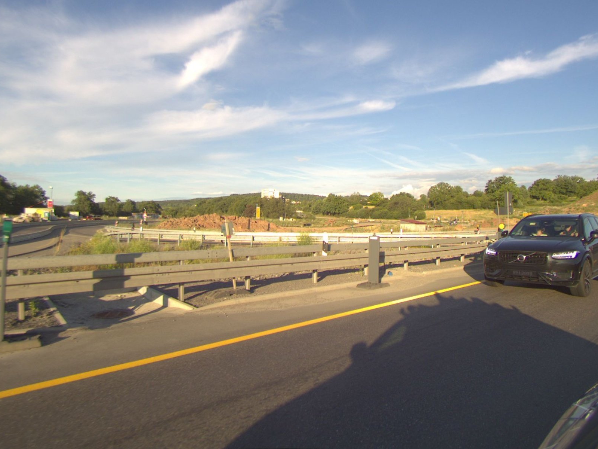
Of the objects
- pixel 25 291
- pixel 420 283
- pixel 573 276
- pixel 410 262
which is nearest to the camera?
pixel 25 291

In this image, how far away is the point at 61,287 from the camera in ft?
17.7

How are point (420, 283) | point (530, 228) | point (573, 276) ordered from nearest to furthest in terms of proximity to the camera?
point (573, 276)
point (420, 283)
point (530, 228)

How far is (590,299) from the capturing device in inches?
294

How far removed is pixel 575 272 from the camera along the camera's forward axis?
7.65 m

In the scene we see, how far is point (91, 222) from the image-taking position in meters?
69.2

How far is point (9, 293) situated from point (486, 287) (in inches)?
361

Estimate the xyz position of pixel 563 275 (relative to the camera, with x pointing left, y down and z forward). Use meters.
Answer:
(-5.38, 0.99, 7.75)

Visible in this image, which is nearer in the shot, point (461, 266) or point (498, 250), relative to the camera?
point (498, 250)

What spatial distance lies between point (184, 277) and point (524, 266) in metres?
7.09

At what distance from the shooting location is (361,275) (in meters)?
10.2

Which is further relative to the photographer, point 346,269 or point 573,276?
point 346,269

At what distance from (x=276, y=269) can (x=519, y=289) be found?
5478mm

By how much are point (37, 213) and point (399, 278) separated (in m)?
89.1

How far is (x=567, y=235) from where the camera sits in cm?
858

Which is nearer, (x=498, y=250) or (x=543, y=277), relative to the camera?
(x=543, y=277)

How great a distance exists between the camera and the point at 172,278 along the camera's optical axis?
21.3 feet

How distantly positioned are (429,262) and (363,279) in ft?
17.8

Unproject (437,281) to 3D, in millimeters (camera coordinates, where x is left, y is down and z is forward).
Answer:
(-3540, 1397, 9640)

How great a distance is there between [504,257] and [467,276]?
2136 mm

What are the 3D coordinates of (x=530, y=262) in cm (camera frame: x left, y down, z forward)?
(-491, 77, 805)

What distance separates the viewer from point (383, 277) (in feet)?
31.5

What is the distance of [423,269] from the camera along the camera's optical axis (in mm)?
11492
